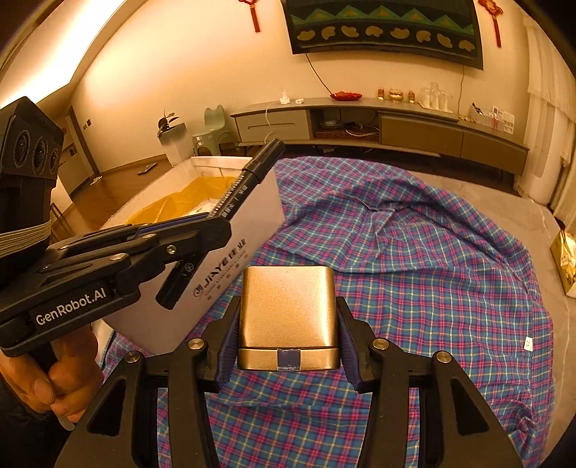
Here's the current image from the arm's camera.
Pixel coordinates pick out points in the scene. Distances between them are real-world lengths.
* **spatial distance the spot at pixel [270, 81] to the spot at pixel [343, 130]:** 2.6 ft.
* **the spot at pixel [270, 81] z distance from camera:** 4.9 ft.
* **direct distance the spot at pixel [245, 139]–the spot at pixel [228, 72]:** 2.4 ft.
* **depth of the spot at pixel [399, 248]:** 1.0 ft.
* **viewer distance to the spot at pixel [343, 130]:** 4.6 ft.
* **the spot at pixel [441, 290]-to-spot at pixel [245, 139] depth gap:** 4.6 ft.
* **range the spot at pixel [399, 248] to the spot at pixel [441, 290]:** 0.3 ft.
* **measured depth of the spot at pixel [228, 72]:** 4.9 ft.
